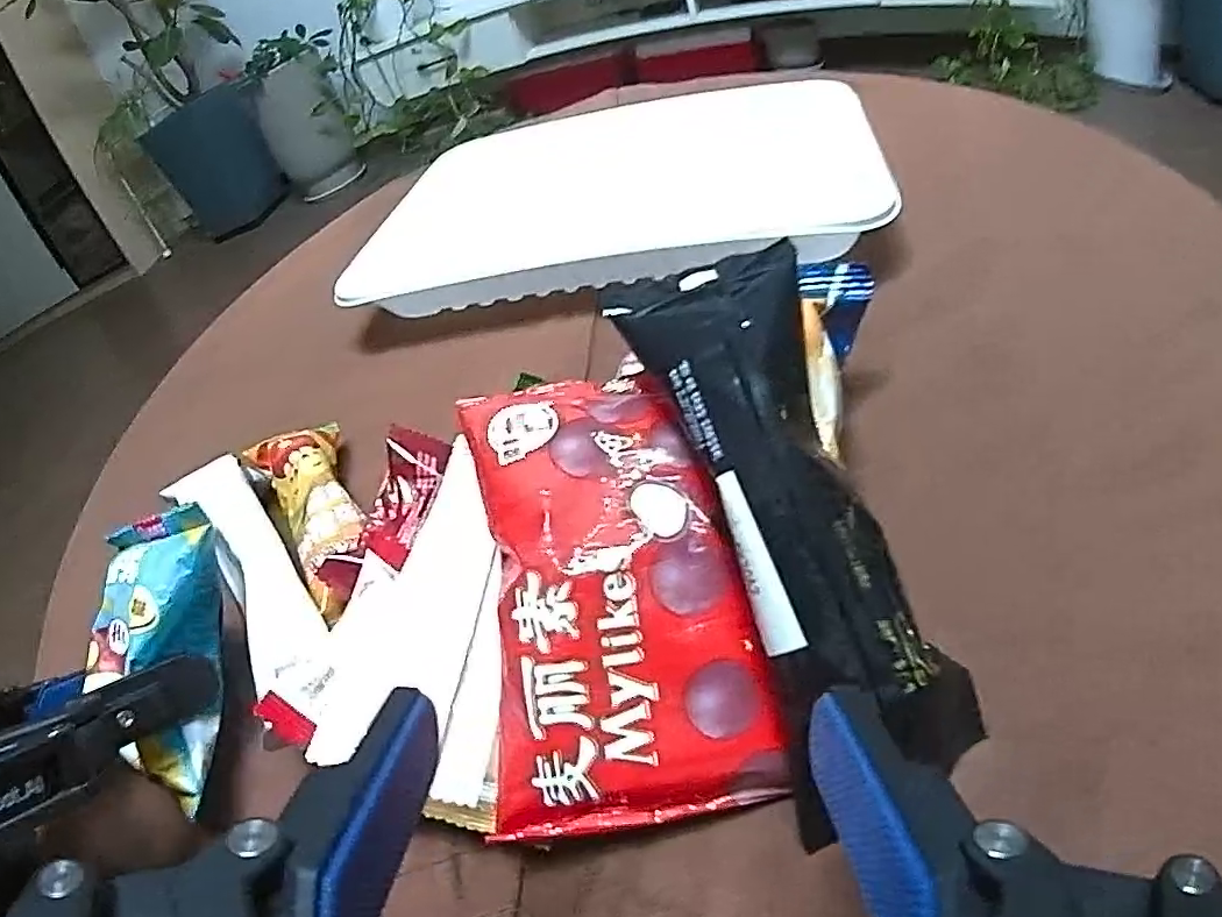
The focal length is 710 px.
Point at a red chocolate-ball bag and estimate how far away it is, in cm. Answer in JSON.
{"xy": [640, 708], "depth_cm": 15.6}
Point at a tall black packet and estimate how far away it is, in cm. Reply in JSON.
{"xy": [718, 335], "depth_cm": 16.4}
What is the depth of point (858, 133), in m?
0.31
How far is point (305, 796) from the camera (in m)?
0.08
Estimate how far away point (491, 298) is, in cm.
32.9
